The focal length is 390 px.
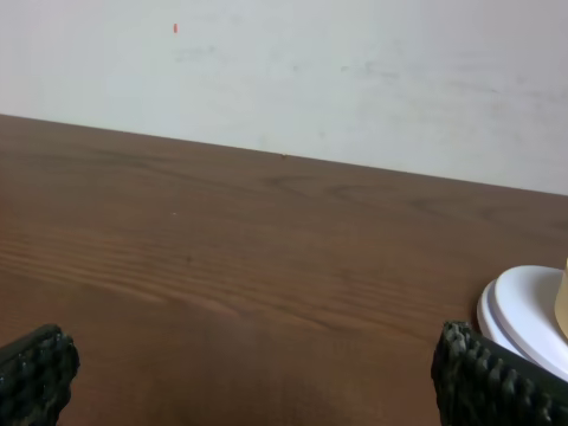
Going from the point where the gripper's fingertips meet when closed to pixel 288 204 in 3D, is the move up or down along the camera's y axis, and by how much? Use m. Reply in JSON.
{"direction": "up", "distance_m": 0.045}

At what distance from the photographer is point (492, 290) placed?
348mm

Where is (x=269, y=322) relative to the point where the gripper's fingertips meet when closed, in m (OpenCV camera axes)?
(-0.005, 0.057, 0.224)

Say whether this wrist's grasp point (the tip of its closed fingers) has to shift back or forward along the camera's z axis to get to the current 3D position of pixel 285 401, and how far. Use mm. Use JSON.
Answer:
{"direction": "forward", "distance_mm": 167}

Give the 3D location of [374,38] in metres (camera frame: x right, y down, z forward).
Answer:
(0.122, -0.237, 0.529)

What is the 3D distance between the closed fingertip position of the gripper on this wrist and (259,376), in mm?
198

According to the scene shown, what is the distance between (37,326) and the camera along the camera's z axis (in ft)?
0.915

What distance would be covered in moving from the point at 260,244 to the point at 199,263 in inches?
2.83

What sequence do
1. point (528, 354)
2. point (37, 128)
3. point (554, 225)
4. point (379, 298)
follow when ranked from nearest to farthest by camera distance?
point (528, 354) → point (379, 298) → point (554, 225) → point (37, 128)

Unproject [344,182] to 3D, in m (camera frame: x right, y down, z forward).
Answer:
(0.087, -0.044, 0.565)

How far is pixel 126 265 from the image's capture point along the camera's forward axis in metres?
0.349

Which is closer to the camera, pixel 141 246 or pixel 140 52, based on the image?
pixel 141 246

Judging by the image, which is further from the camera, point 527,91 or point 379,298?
point 527,91

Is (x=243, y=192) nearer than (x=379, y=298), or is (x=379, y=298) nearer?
(x=379, y=298)

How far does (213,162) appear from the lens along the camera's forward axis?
561 millimetres

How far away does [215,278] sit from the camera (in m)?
0.353

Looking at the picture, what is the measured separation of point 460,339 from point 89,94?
646 mm

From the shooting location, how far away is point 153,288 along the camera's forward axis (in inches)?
13.02

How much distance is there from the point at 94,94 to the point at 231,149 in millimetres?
235

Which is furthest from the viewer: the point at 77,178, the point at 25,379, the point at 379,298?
the point at 77,178

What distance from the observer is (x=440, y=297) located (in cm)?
37.8

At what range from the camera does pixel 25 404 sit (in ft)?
0.252

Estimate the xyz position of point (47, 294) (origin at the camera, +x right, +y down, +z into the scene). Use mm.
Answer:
(-197, 68, 306)

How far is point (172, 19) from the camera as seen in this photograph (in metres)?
0.530

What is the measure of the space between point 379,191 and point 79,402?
44.3 centimetres

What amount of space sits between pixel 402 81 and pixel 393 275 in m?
0.302

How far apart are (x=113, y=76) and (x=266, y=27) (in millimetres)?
247
